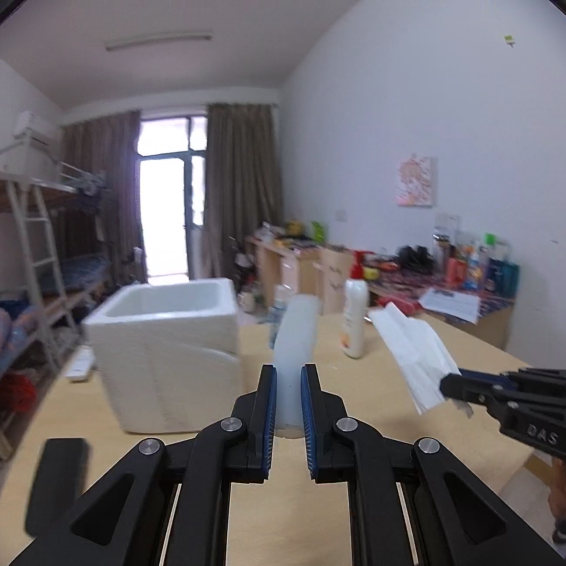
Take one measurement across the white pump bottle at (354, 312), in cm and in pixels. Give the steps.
Real size ≈ 19.4 cm
Edge pixels: (352, 357), (359, 252)
Size in pixels = sqrt((359 - 352)^2 + (357 - 252)^2) = 105 px
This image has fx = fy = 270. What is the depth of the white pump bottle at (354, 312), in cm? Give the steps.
Distance from the camera = focal length * real size / size in pixels = 270 * 19.4 / 105 = 49.9 cm
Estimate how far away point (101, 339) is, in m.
0.236
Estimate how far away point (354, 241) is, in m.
2.082
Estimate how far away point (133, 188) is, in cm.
292.0
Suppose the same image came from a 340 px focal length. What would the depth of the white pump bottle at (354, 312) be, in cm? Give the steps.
Distance from the camera = focal length * real size / size in pixels = 340 * 19.4 / 105 = 62.8 cm
